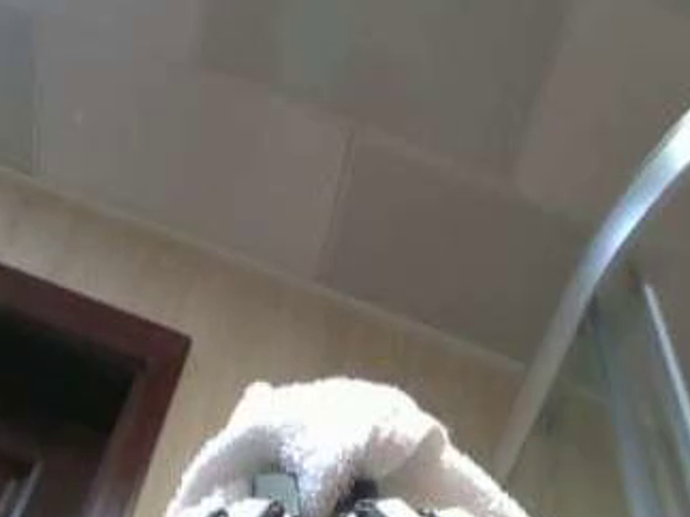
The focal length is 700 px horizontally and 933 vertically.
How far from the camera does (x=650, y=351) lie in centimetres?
83.4

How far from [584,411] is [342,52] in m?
0.62

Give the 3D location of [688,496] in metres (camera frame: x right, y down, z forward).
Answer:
(0.321, 0.168, 0.682)

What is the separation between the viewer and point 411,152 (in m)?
1.32

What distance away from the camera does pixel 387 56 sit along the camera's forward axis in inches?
49.31

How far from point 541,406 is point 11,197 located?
41.94 inches

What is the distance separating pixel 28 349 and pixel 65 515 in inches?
9.84

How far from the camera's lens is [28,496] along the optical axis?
108.7 centimetres

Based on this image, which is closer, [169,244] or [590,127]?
[590,127]

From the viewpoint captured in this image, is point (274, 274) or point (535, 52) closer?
point (535, 52)

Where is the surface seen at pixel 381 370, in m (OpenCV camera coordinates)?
(0.068, 0.165, 1.380)

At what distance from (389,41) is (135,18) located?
46.8 centimetres

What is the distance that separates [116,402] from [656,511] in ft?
2.86

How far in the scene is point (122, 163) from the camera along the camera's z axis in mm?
1393

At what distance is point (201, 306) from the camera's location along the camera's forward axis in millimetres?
1346

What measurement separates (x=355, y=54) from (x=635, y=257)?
0.56 metres

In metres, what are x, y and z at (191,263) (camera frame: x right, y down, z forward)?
(-0.321, 0.007, 1.417)

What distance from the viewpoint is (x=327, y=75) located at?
1283mm

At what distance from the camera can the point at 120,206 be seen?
143.9cm

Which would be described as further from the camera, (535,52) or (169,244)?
(169,244)

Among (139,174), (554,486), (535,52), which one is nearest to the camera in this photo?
(554,486)

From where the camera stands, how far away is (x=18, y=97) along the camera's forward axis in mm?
1342

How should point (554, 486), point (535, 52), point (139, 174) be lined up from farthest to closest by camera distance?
point (139, 174) → point (535, 52) → point (554, 486)
